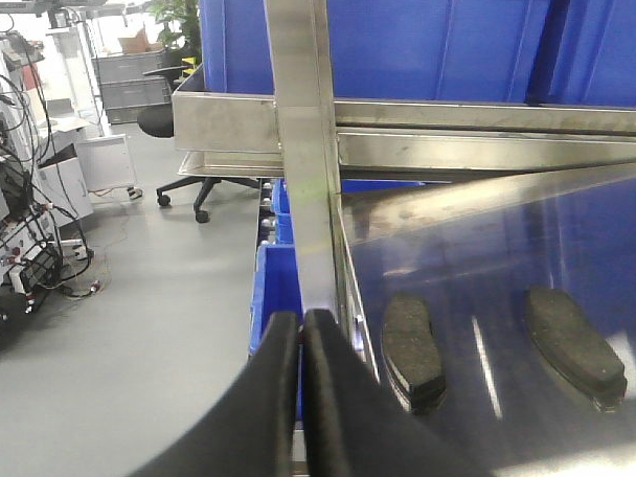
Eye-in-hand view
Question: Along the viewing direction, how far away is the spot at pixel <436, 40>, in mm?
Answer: 679 millimetres.

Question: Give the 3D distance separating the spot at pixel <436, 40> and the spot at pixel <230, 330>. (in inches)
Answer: 50.5 inches.

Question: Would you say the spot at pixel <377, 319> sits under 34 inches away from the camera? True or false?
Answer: True.

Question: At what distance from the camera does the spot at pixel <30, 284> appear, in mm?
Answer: 1831 millimetres.

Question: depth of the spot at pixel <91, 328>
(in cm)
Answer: 180.6 centimetres.

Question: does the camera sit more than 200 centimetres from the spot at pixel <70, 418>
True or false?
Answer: False.

